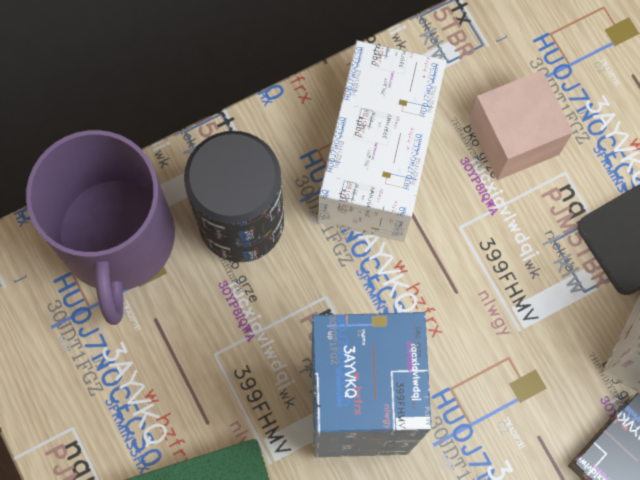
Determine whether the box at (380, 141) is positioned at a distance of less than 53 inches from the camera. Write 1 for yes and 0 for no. 1
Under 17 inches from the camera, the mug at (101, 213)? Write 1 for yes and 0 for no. 0
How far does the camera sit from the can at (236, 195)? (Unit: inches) The camera is 33.1 inches from the can at (236, 195).
